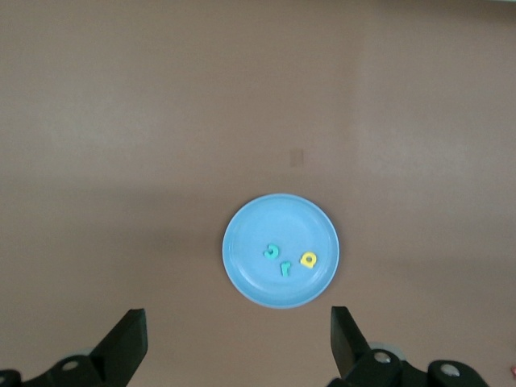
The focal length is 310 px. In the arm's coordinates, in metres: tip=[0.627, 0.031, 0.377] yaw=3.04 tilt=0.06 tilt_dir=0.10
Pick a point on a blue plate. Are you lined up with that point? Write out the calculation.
Blue plate: pixel (266, 226)
Where the gripper would land: (268, 210)
Gap right in the picture: about -0.004 m
Gap up in the picture: about -0.028 m
Picture right, in the arm's axes = (cos(yaw), sin(yaw)) = (cos(3.04), sin(3.04)) = (-0.995, 0.101)
Picture up, in the arm's axes = (-sin(yaw), cos(yaw)) = (-0.101, -0.995)
Move = gap right * picture right + gap up * picture up = -0.004 * (-0.995, 0.101) + (-0.028) * (-0.101, -0.995) = (0.007, 0.027) m
Target = tip + move = (0.627, 0.031) + (0.007, 0.027) = (0.634, 0.058) m
Length of the move = sqrt(0.007^2 + 0.027^2) = 0.028 m
Lined up (within 0.02 m)? 0.028 >= 0.02, so no
